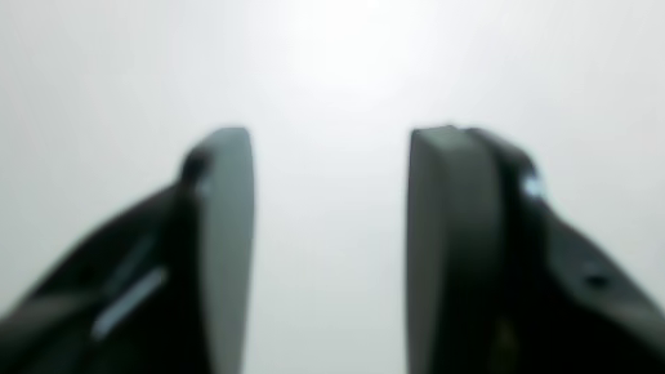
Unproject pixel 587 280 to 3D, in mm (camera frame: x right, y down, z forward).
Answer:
(31, 11, 83)

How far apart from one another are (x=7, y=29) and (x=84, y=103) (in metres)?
0.038

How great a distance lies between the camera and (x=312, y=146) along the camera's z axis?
0.244 metres

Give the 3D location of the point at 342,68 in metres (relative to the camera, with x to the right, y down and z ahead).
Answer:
(0.004, -0.043, 0.257)

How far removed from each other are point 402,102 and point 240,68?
60mm

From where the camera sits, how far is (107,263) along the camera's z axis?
0.083 metres

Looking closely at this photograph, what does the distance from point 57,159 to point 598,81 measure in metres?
0.202

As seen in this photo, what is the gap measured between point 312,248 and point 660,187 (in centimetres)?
13.7

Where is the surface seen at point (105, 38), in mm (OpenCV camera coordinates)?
(-78, -51, 245)

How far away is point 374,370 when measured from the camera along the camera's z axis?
8.69 inches

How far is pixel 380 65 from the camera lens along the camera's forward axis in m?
0.261

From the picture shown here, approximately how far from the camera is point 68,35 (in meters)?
0.243

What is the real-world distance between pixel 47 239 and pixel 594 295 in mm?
181

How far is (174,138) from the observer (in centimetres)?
23.6

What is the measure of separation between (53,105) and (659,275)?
0.718 feet

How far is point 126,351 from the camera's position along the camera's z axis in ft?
0.262

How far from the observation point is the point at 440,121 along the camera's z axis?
0.257 m

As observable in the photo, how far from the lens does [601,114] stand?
271 mm
